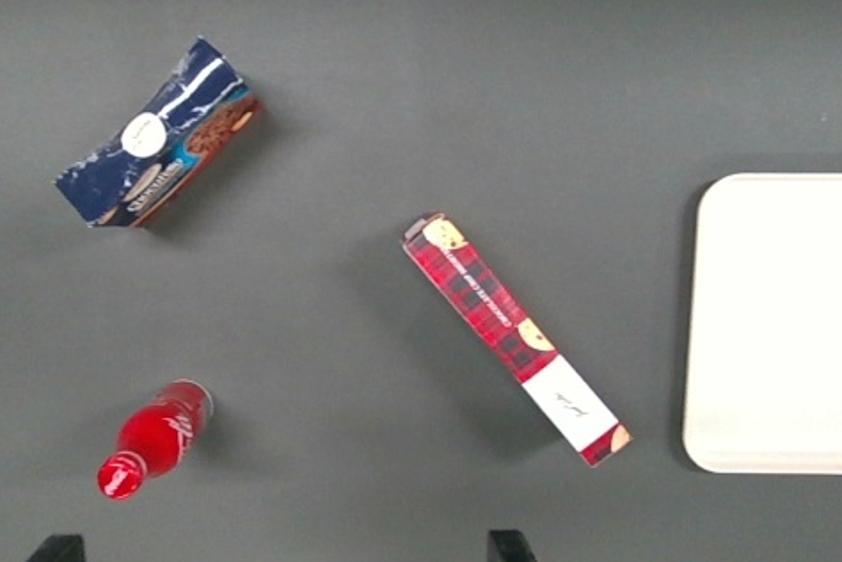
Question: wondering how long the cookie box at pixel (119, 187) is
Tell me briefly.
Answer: Estimated 15.5 centimetres.

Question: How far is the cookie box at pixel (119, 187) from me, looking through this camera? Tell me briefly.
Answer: Roughly 50.9 centimetres from the viewpoint.

